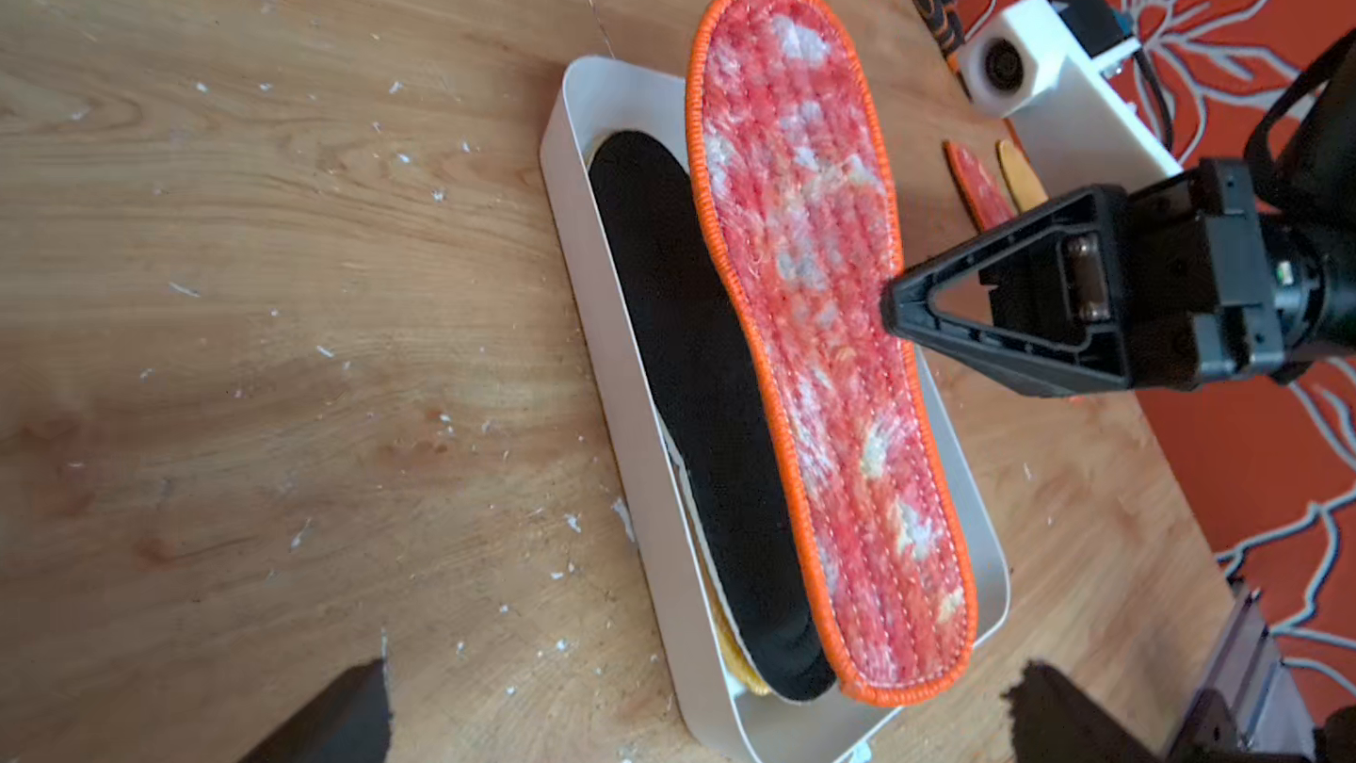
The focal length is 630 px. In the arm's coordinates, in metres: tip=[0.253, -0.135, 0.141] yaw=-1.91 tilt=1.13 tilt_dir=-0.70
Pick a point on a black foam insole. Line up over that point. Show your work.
Black foam insole: at (641, 182)
Going straight down, the gripper lands at: (435, 715)
Offset right in the picture ≈ 0.045 m
Offset up in the picture ≈ 0.197 m
Picture right, in the arm's axes = (cos(yaw), sin(yaw)) = (cos(-1.91), sin(-1.91)) = (-0.333, -0.943)
Picture up, in the arm's axes = (-sin(yaw), cos(yaw)) = (0.943, -0.333)
Move = offset right × picture right + offset up × picture up = 0.045 × (-0.333, -0.943) + 0.197 × (0.943, -0.333) = (0.171, -0.108) m
New position = tip + move = (0.253, -0.135) + (0.171, -0.108) = (0.424, -0.243) m
Distance to move = √(0.171² + (-0.108)²) = 0.202 m
Lined up before the move (within 0.02 m)? 0.202 ≥ 0.02, so no
